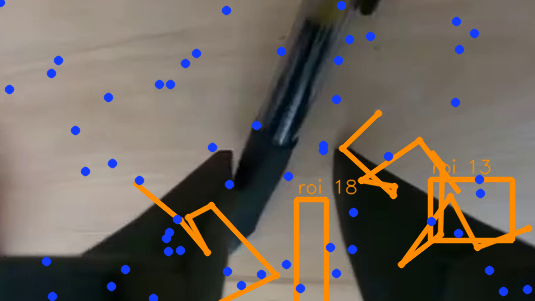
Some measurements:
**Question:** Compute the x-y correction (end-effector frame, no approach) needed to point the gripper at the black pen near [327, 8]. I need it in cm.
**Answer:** right 0.5 centimeters; up 4.2 centimeters

